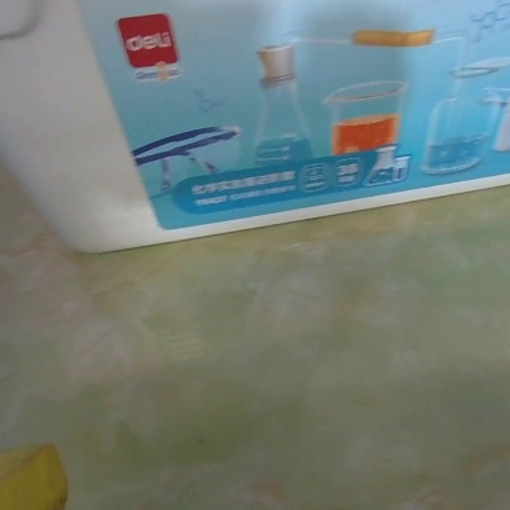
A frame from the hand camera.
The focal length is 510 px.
In the wrist view, how should the gripper be shifted to sit in line with the white storage box at column 378, row 110?
right 2.6 centimetres, up 4.6 centimetres
I need the approach-axis distance from the fingertips to the white storage box at column 378, row 110.
12.4 centimetres
